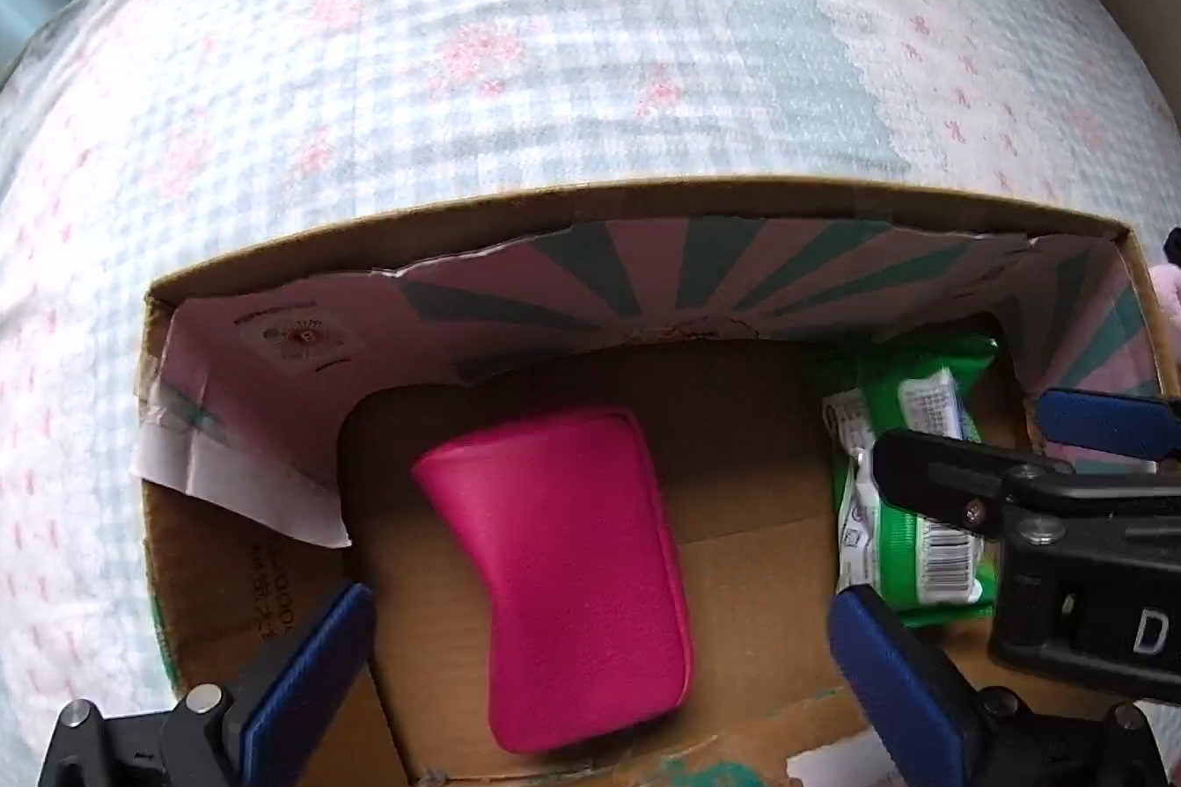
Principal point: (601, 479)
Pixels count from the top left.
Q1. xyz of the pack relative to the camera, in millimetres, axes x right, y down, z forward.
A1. 102, 49, 167

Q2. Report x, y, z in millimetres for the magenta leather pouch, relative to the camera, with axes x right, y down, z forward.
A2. -14, 38, 142

